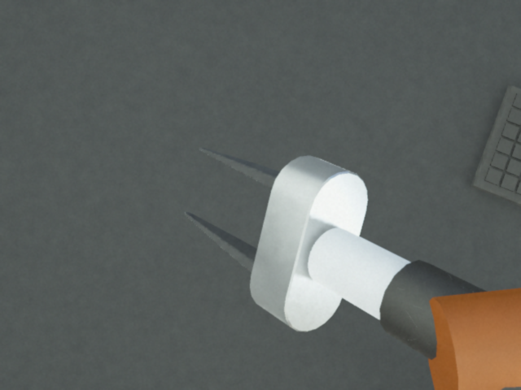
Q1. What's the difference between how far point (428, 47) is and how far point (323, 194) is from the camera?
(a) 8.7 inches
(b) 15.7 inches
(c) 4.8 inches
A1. (b)

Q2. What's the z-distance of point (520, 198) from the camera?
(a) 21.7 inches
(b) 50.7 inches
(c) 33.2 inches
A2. (c)

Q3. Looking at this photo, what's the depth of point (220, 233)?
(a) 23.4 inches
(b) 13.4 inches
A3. (a)

